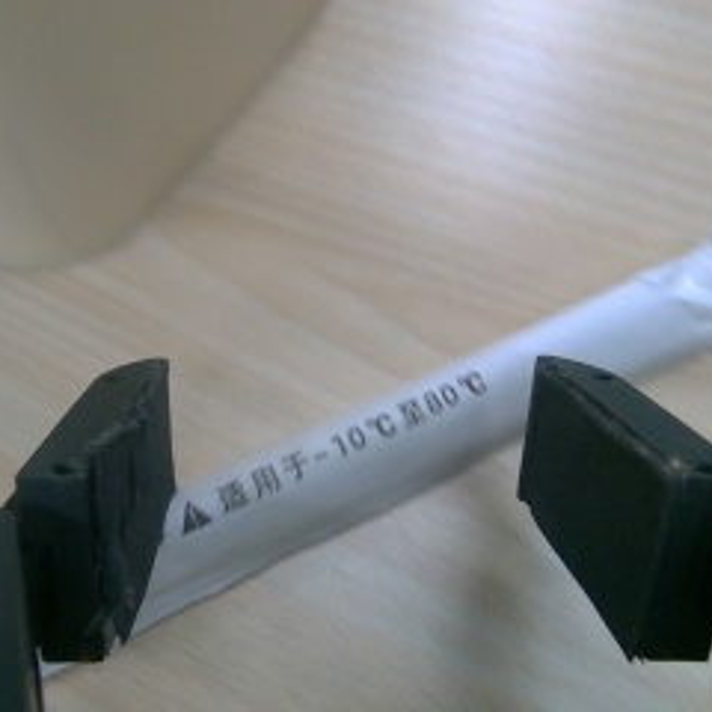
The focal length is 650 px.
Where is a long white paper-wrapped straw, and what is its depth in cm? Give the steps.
Position in the image: (354, 467)
Edge pixels: (416, 382), (459, 470)
Apparent size = sqrt((459 - 416)**2 + (470 - 382)**2) = 98 px
Physical size ~ 1.8 cm
Distance from the camera = focal length * physical size / apparent size = 650 * 1.8 / 98 = 11.9 cm
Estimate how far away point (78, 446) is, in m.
0.071
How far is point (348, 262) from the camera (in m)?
0.142
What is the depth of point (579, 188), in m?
0.152
